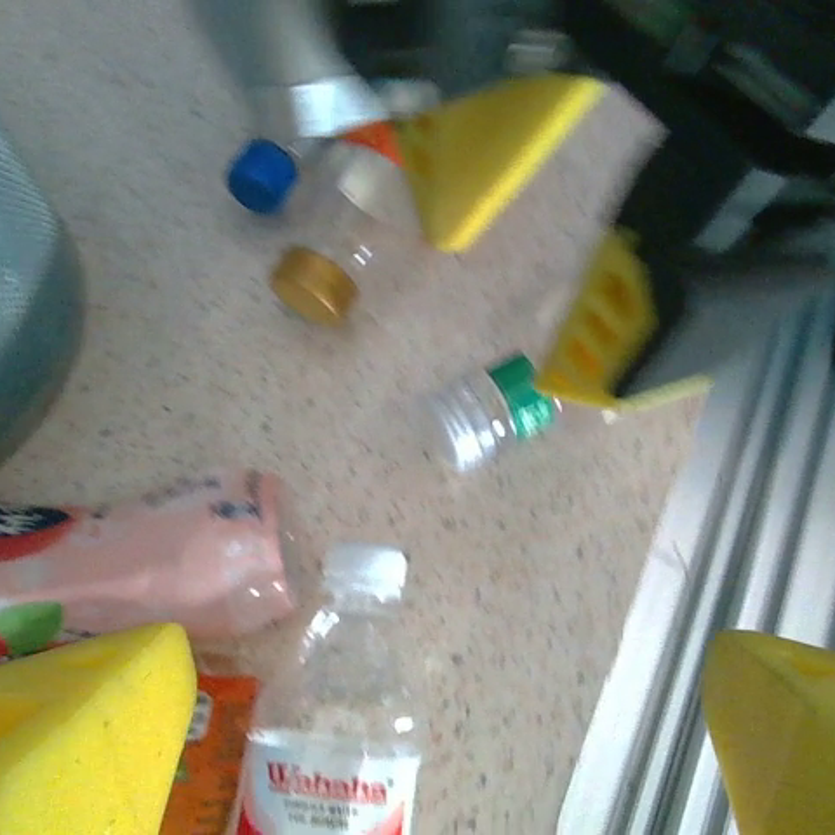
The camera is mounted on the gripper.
Suppose the white-capped bottle at (336, 733) was accidentally set down in the pink bottle at (108, 564)'s spot. To return it, should it go right or left in this view? right
From the camera's view, which side of the gold-capped bottle at (312, 284), left or right, is nearer to the gripper? right
Ranked by vertical place in the image, with rank 1 nearest the top edge, which of the pink bottle at (108, 564) or the white-capped bottle at (336, 733) has the lower-numbered rank? the pink bottle
If a robot told to pick up whichever of the gold-capped bottle at (312, 284) or the pink bottle at (108, 564) is on the left grabbed the wrong one, which did it grab? the gold-capped bottle
Calling sorted(objects, key=lambda o: o.y) on pixel coordinates with y pointing down, which is first, the pink bottle at (108, 564) or the white-capped bottle at (336, 733)? the pink bottle
